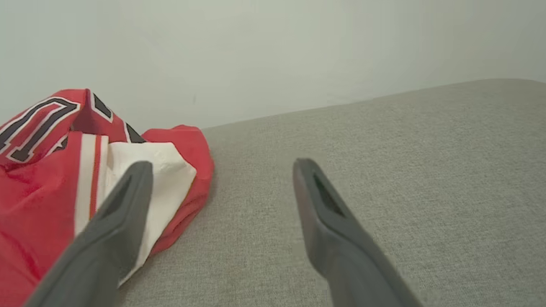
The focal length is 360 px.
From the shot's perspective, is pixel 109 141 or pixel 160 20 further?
pixel 160 20

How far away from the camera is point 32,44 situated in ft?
1.856

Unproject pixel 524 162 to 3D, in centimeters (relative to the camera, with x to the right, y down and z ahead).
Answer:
(20.3, 0.8, 30.2)

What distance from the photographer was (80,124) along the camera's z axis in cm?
23.7

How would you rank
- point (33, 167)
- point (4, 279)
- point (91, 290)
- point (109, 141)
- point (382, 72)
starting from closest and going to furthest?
point (91, 290) < point (4, 279) < point (33, 167) < point (109, 141) < point (382, 72)

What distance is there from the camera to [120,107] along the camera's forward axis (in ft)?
2.027

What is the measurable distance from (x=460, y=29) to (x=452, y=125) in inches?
11.90

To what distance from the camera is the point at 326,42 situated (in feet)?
1.948

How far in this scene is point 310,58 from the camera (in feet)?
1.977

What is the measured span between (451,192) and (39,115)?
0.995 feet

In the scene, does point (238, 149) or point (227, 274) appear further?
point (238, 149)

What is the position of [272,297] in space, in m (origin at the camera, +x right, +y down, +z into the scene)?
(0.000, 0.089, 0.217)

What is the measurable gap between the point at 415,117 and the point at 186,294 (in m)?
0.308

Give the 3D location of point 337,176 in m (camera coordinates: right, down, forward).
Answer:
(0.056, 0.021, 0.314)

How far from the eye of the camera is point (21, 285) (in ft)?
0.626

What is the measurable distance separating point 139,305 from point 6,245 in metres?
0.091

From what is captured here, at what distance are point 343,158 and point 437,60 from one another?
378mm

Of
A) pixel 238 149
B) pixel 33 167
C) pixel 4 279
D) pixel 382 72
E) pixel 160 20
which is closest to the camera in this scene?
pixel 4 279

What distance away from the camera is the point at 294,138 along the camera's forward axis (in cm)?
39.0

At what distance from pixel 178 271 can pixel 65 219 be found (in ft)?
0.273

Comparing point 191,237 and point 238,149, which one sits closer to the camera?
point 191,237

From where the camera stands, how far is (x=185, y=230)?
276 mm

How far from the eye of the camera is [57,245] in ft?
0.666
